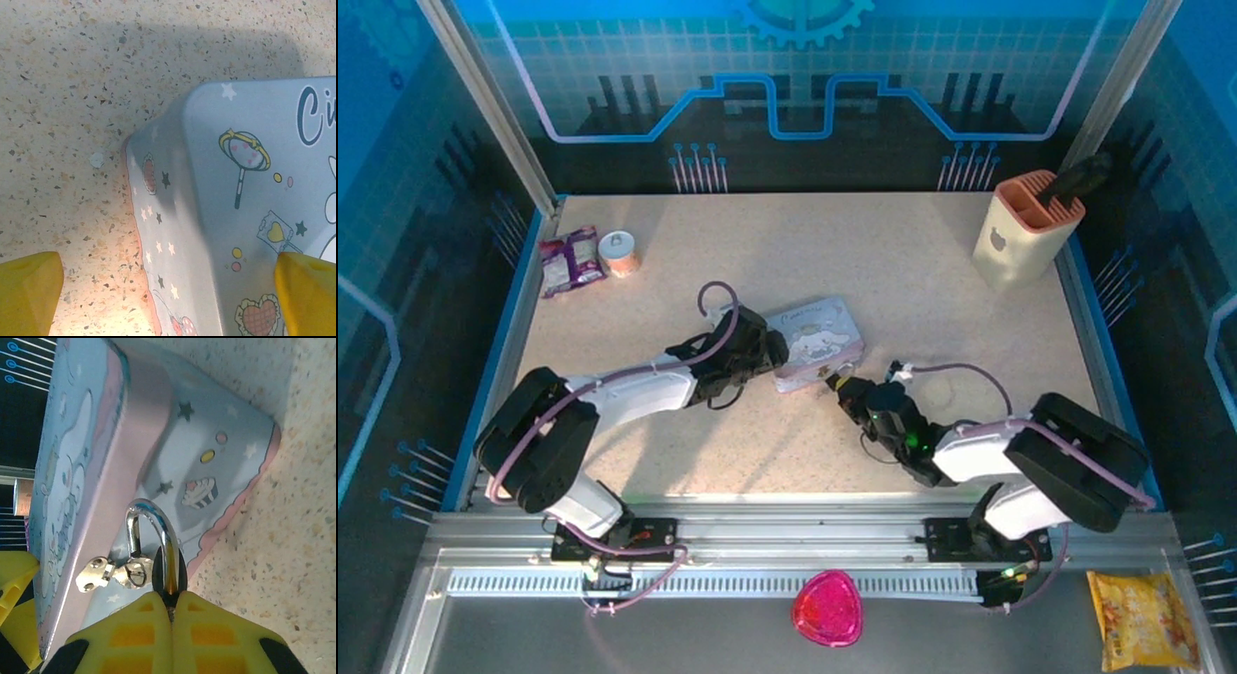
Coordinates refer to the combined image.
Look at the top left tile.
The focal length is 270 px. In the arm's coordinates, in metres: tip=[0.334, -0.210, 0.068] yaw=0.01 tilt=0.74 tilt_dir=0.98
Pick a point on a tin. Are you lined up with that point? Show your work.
Tin: pixel (269, 197)
Going straight down, the gripper lands at: (117, 243)
Offset right in the image ≈ 0.030 m
Offset up in the image ≈ 0.025 m
Image right, in the arm's axes = (cos(yaw), sin(yaw)) = (cos(0.01), sin(0.01)) = (1.000, 0.010)
Image up, in the arm's axes = (-sin(yaw), cos(yaw)) = (-0.010, 1.000)
Move = offset right × image right + offset up × image up = 0.030 × (1.000, 0.010) + 0.025 × (-0.010, 1.000) = (0.030, 0.025) m
Target = tip + move = (0.334, -0.210) + (0.030, 0.025) = (0.364, -0.185) m
Distance to move = √(0.030² + 0.025²) = 0.039 m
Lined up (within 0.02 m)? 0.039 ≥ 0.02, so no
